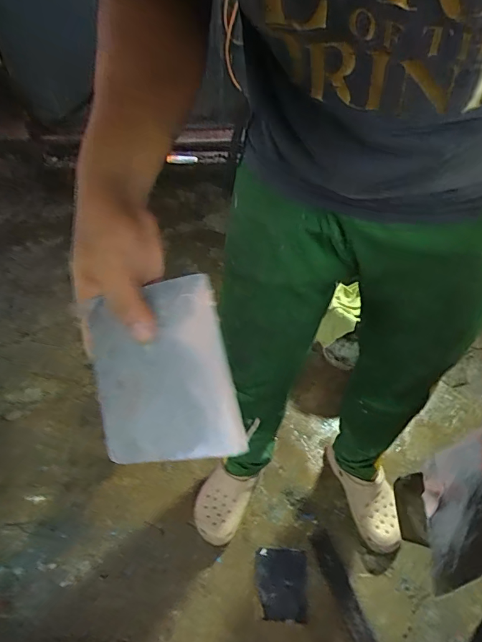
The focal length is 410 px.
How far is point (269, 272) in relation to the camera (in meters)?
0.55

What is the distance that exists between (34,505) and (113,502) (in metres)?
0.21

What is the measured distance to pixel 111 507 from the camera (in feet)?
3.37

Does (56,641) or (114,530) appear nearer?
(56,641)

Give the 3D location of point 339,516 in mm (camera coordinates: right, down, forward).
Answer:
(245, 484, 1007)

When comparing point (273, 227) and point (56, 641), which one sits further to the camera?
point (56, 641)

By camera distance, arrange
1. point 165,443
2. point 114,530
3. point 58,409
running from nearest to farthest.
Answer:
point 165,443, point 114,530, point 58,409

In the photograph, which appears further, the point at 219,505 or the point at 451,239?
the point at 219,505

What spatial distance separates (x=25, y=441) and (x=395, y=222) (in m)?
1.20

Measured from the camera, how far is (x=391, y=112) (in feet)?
1.00

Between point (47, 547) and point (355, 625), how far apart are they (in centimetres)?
72.6

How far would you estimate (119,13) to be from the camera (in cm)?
34.7

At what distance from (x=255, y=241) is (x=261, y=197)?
5.9cm

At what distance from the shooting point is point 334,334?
3.816 feet

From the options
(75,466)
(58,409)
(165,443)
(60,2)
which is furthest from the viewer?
(58,409)

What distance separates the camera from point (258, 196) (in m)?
0.52

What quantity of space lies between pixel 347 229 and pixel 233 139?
0.646 ft

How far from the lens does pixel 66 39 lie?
1.363 ft

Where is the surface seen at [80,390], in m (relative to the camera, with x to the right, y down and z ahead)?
(-0.501, 0.217, 1.270)

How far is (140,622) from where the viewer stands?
35.38 inches

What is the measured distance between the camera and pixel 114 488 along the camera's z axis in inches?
41.27

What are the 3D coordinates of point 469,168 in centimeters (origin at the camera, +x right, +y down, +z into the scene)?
(20.4, -13.6, 36.3)

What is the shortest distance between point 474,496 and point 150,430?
8.73 inches
